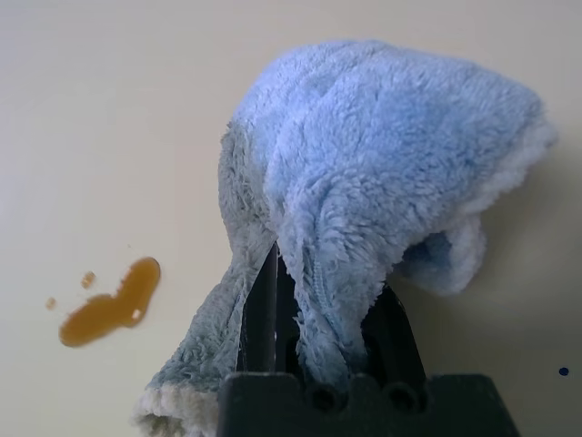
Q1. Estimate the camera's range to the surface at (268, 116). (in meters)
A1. 0.104 meters.

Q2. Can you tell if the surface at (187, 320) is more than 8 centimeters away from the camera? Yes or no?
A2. Yes.

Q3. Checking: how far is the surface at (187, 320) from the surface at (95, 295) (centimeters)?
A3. 6.5 centimeters.

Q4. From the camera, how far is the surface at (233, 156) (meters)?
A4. 0.115 meters.

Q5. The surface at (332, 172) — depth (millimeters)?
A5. 83 millimeters.

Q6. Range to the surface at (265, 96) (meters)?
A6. 0.108 meters.

